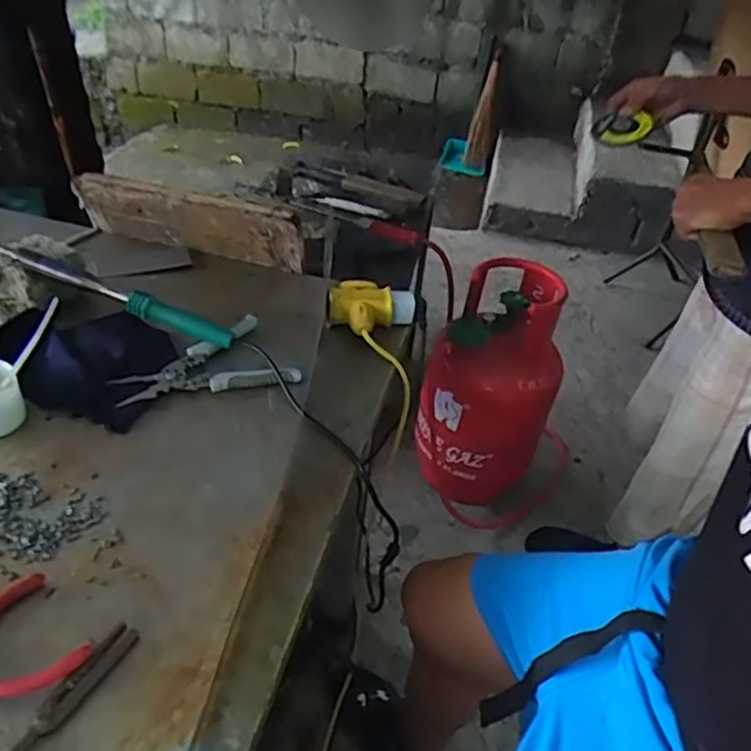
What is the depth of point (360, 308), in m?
0.82
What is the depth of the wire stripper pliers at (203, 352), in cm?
74.9
